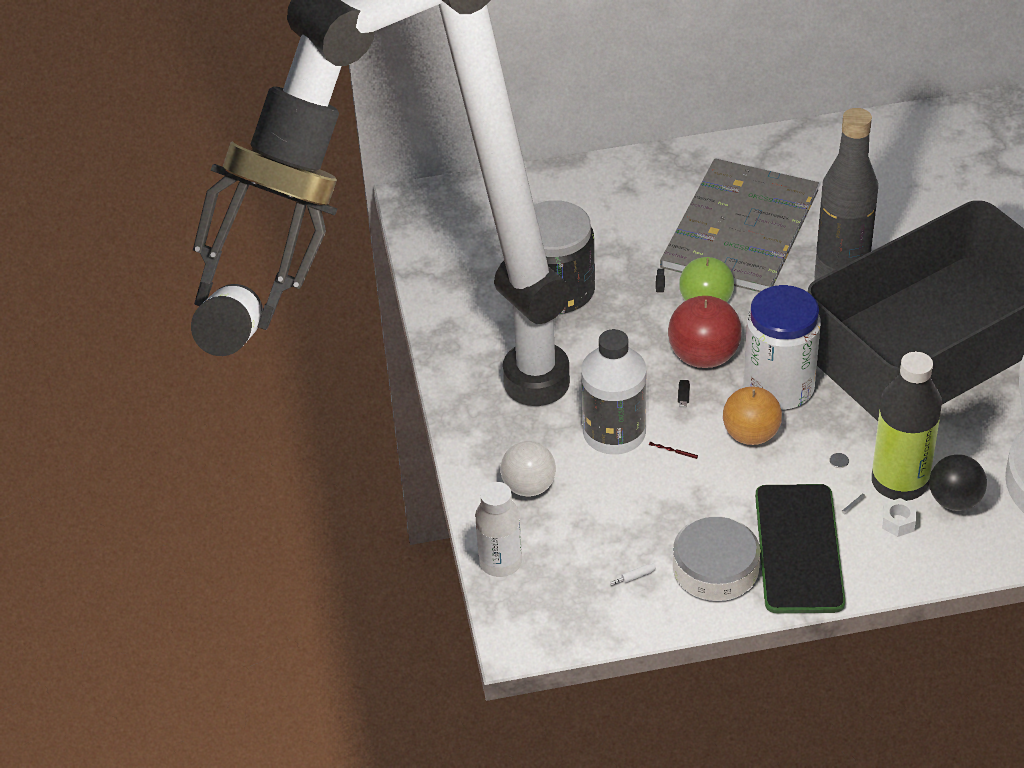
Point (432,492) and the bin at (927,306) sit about 0.87 m from each other.
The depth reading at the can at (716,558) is 1.96 m.
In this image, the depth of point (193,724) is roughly 2.71 m.
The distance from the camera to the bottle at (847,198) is 2.15 m.
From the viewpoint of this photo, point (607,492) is 2.07 m away.
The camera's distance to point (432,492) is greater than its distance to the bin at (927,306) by 0.61 m.
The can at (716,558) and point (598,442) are 0.21 m apart.
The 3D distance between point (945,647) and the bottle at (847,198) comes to 0.85 m.
